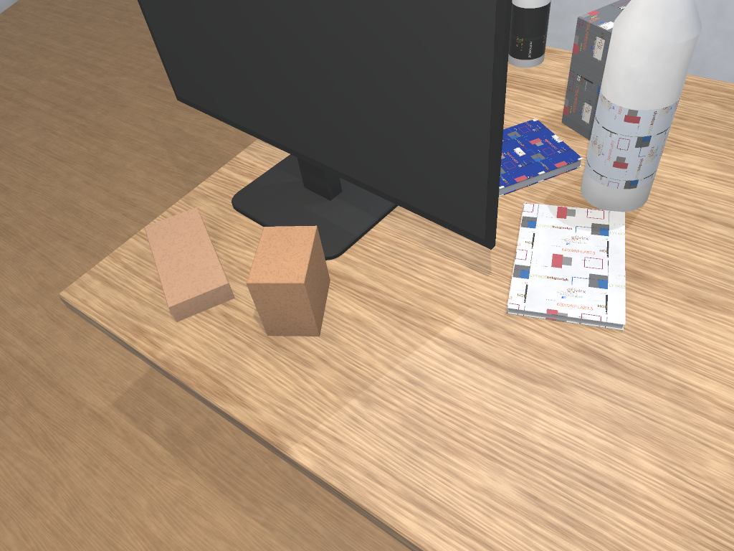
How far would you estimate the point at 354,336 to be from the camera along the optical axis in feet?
2.237

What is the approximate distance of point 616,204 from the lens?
29.97 inches

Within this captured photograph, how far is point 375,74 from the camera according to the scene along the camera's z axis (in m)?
0.594

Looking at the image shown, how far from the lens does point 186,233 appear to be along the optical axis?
2.608 ft

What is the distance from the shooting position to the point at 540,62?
1043mm

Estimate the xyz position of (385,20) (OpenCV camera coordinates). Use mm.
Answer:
(17, -238, 540)

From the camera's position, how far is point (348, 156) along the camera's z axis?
0.720m

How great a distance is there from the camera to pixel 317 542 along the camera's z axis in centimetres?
130.4

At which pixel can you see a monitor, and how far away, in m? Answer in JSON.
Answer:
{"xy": [351, 105], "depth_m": 0.652}

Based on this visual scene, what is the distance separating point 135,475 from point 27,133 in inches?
76.97

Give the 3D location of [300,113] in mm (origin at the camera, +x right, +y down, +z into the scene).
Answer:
(-84, -205, 732)

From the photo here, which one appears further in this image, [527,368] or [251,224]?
[251,224]

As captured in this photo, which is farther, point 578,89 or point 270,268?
point 578,89

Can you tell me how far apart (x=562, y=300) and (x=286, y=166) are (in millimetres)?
472

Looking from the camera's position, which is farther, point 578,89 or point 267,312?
point 578,89

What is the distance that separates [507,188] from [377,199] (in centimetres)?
18.4

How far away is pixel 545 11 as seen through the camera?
0.975 m

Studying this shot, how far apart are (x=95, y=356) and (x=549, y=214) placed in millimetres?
1478
